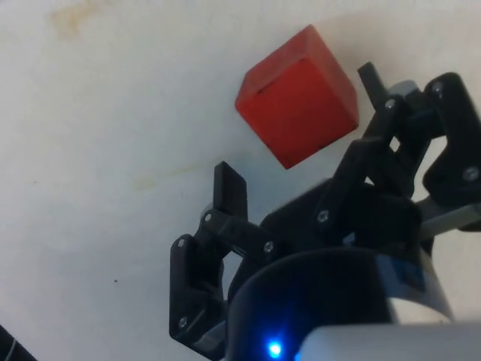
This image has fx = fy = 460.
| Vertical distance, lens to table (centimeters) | 27.0 |
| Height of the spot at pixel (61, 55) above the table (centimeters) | 0.0 |
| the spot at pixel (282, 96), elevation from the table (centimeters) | 4.9 |
